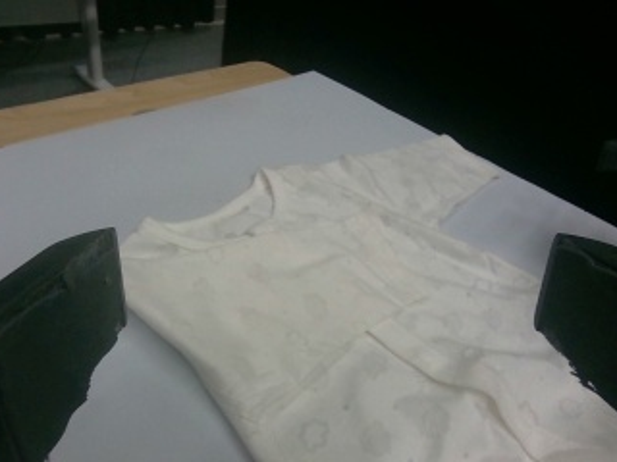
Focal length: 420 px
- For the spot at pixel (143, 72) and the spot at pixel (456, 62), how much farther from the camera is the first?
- Just about 1073 millimeters.
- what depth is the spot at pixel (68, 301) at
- About 67 millimeters.
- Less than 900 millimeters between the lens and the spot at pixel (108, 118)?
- yes
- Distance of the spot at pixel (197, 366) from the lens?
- About 219 millimeters.
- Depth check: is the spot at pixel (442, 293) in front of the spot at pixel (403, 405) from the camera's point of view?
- no
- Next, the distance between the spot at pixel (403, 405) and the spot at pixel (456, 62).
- My estimate is 722 millimeters.
